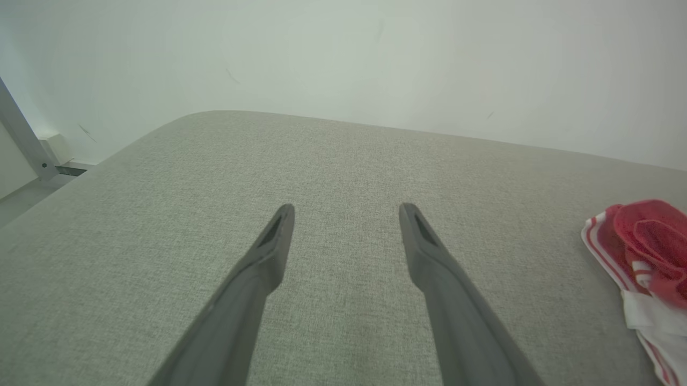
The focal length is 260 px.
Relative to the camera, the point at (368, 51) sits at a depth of 515 mm.
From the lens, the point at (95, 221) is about 217 mm away.
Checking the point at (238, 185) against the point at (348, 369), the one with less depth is the point at (348, 369).
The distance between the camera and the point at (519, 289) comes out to 184 mm.
